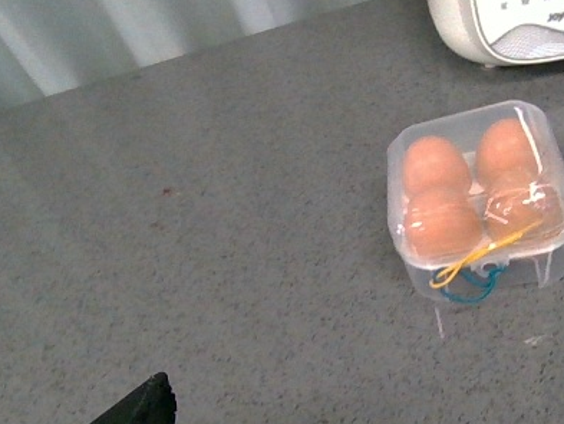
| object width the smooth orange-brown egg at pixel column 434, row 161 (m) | 0.036 |
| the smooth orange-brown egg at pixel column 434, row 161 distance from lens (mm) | 335 |
